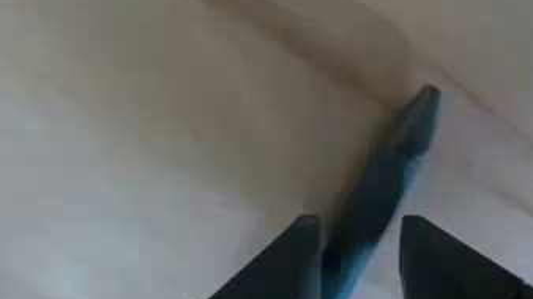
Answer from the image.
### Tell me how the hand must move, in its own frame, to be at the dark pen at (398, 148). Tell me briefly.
Estimate: 0.3 inches right, 0.8 inches up and 0.1 inches forward.

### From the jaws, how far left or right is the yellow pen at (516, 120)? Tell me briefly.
I can't find the yellow pen in this picture.

